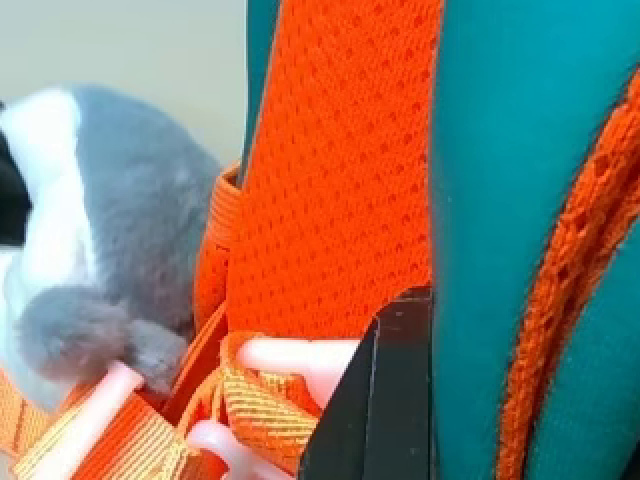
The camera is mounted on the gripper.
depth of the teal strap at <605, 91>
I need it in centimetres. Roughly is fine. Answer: 6 cm
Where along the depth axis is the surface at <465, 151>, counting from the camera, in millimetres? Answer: 72 mm
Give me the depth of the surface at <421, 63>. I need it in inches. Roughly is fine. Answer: 5 in
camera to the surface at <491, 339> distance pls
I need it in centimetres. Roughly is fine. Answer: 7 cm
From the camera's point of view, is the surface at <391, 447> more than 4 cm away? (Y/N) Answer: Y
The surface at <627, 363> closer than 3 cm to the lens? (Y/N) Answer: N
